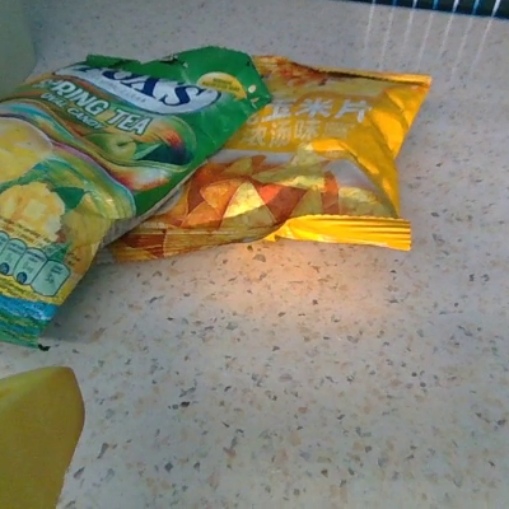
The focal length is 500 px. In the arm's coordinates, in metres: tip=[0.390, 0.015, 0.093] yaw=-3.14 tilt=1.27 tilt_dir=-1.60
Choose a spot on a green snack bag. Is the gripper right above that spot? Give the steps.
Green snack bag: pixel (52, 180)
Where the gripper would land: below the picture
Gap right in the picture: about -0.098 m
Gap up in the picture: about 0.097 m
Picture right, in the arm's axes = (cos(yaw), sin(yaw)) = (cos(-3.14), sin(-3.14)) = (-1.000, -0.002)
Picture up, in the arm's axes = (-sin(yaw), cos(yaw)) = (0.002, -1.000)
Move = gap right * picture right + gap up * picture up = -0.098 * (-1.000, -0.002) + 0.097 * (0.002, -1.000) = (0.098, -0.097) m
Target = tip + move = (0.390, 0.015) + (0.098, -0.097) = (0.488, -0.082) m
Length of the move = sqrt(0.098^2 + (-0.097)^2) = 0.138 m
Lined up (within 0.02 m)? 0.138 >= 0.02, so no
